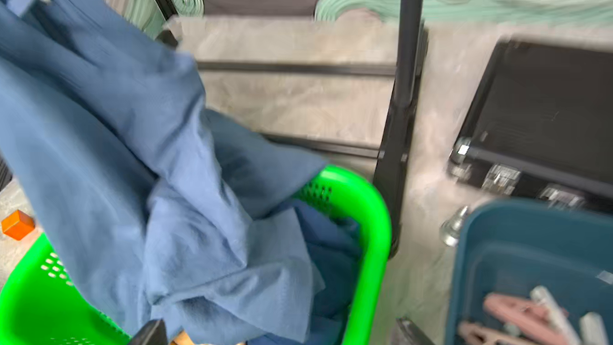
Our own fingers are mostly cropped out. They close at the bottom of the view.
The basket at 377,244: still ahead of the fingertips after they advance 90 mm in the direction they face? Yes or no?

yes

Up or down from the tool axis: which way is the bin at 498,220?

down

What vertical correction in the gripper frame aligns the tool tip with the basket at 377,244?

91 mm down

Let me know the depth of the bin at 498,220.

298 mm

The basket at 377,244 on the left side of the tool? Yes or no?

no

